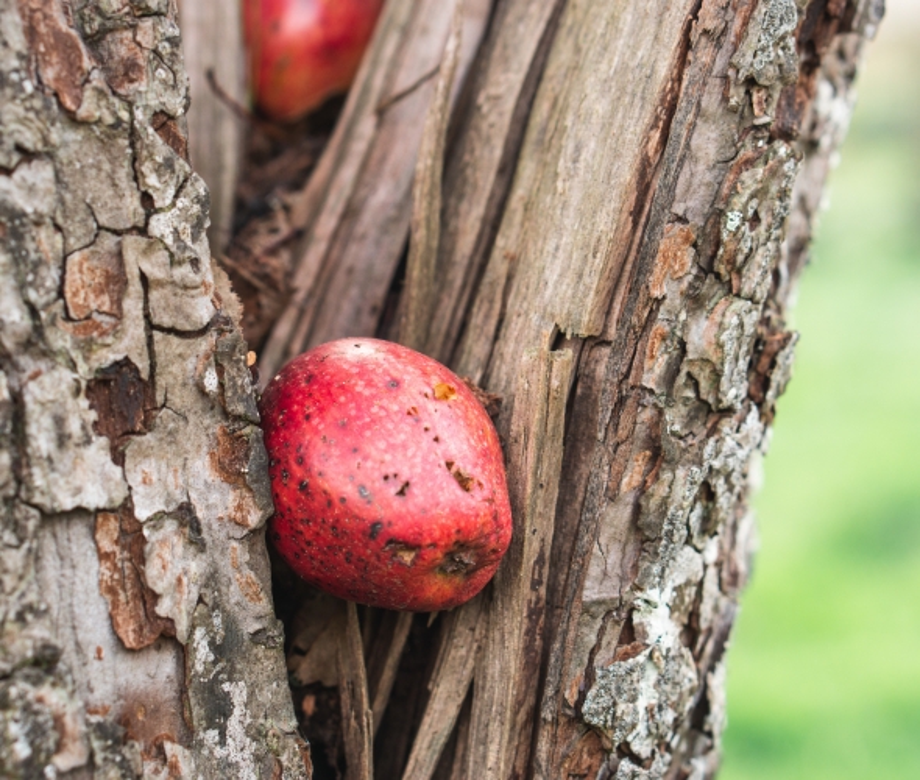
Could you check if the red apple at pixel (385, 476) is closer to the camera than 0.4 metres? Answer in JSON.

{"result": true}

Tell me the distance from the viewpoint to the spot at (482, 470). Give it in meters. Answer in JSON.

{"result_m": 0.324}

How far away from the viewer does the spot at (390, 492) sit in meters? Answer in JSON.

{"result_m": 0.313}

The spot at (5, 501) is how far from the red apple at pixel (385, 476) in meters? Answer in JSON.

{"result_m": 0.083}

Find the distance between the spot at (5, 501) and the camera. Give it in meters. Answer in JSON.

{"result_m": 0.282}

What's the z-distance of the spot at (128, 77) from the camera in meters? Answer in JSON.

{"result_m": 0.297}

